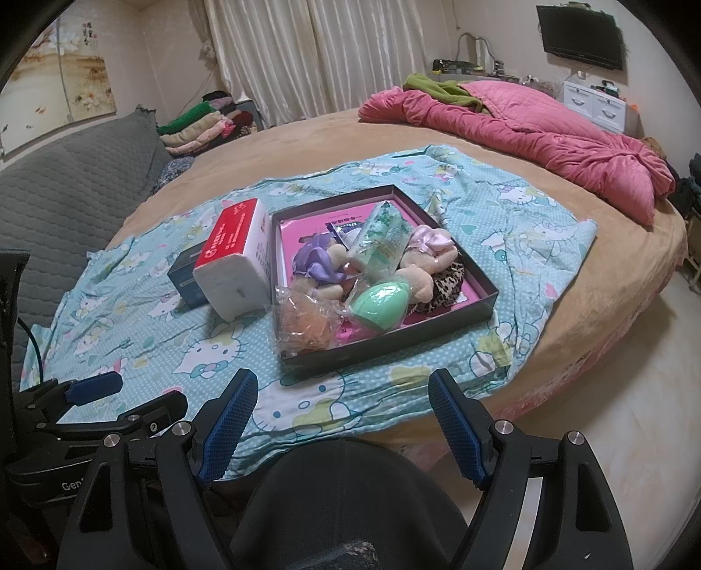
Determine whether the spot at pixel [433, 79] is positioned at a distance of less than 400 centimetres from the camera. -> yes
Taking depth into account, what's the distance between the spot at pixel [415, 416] and the spot at pixel [391, 362] in cm? -> approximately 5.7 centimetres
Seen from the camera, which is farther off, the spot at pixel [450, 172] or the spot at pixel [415, 416]? -> the spot at pixel [450, 172]
The spot at pixel [391, 362] is how far from the camera in cm? -> approximately 24.7 centimetres
What's the z-distance of the spot at pixel [337, 451] from the camera in cm? -> approximately 20.7 centimetres
What is the depth value of the spot at pixel [403, 299] in cm? -> approximately 23.3 centimetres
What's the depth to the spot at pixel [414, 251] in cm? -> approximately 27.4 centimetres
